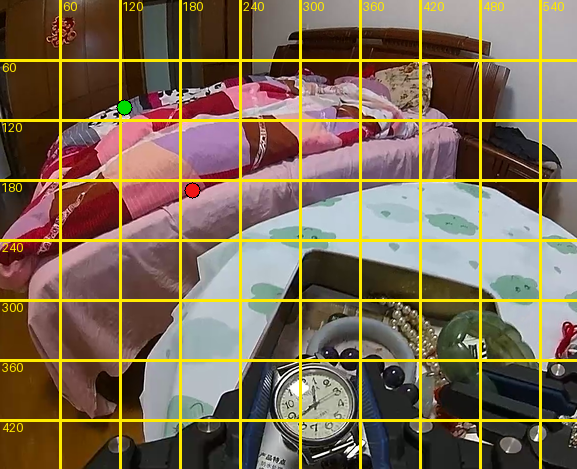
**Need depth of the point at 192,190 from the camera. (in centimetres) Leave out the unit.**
76.2

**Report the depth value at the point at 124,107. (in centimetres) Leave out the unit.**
159.7

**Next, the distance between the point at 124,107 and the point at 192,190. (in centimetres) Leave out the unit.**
133.1

